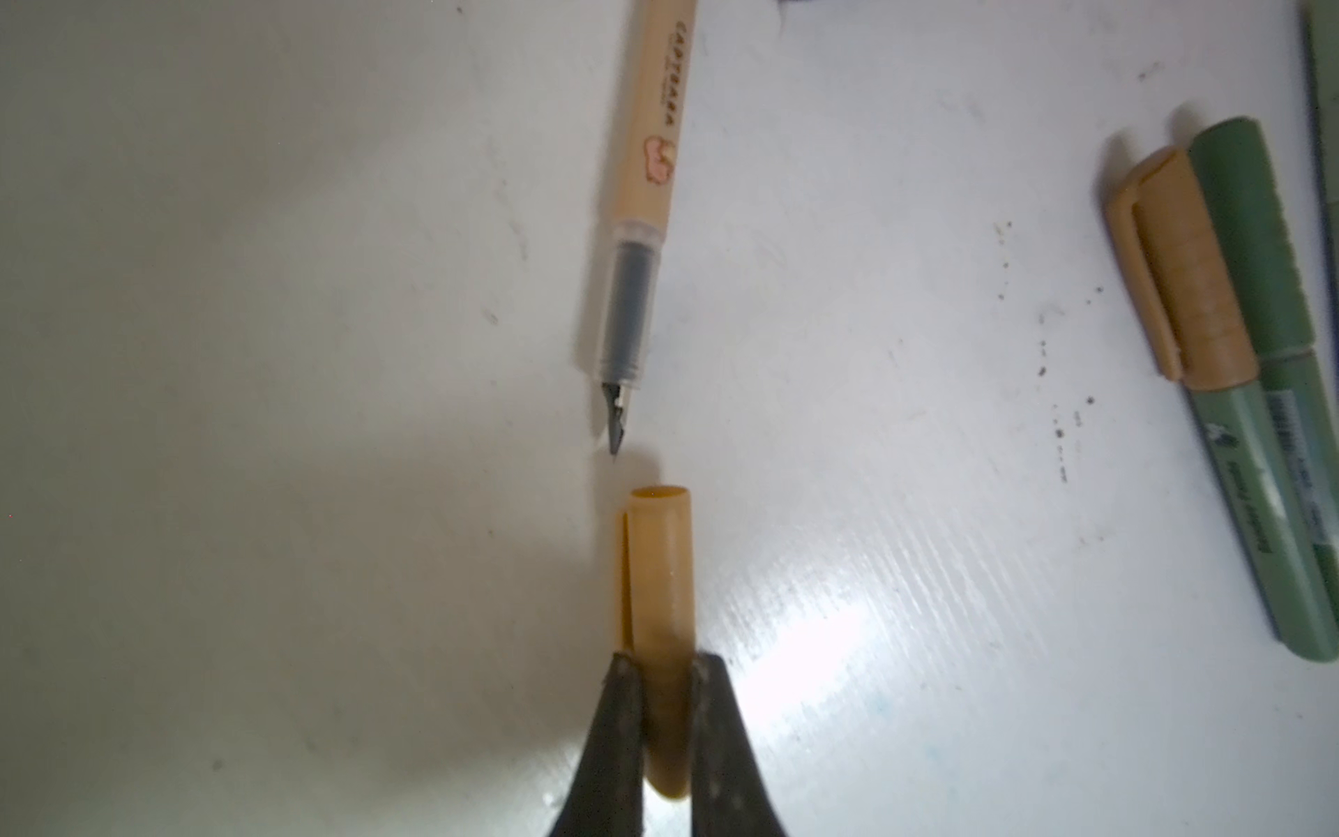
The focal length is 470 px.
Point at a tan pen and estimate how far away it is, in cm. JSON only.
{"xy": [639, 219], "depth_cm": 10.0}
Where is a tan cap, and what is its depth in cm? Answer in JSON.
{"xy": [1169, 254], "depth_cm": 11.6}
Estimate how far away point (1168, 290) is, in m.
0.12
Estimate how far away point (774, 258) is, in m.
0.11
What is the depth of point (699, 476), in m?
0.10
